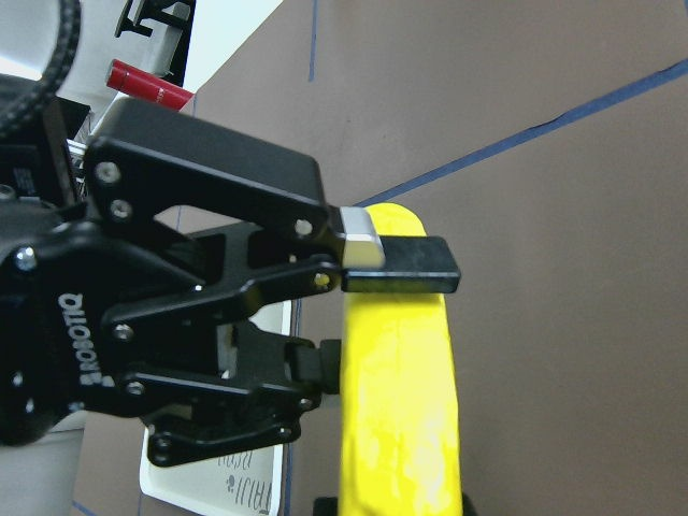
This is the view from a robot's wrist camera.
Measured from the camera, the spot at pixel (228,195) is 0.12 metres away.
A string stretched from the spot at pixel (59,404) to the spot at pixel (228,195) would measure 0.09 metres.
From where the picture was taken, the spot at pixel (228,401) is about 0.16 metres away.
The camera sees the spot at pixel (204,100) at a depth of 0.94 metres.
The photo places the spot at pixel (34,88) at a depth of 0.13 metres.
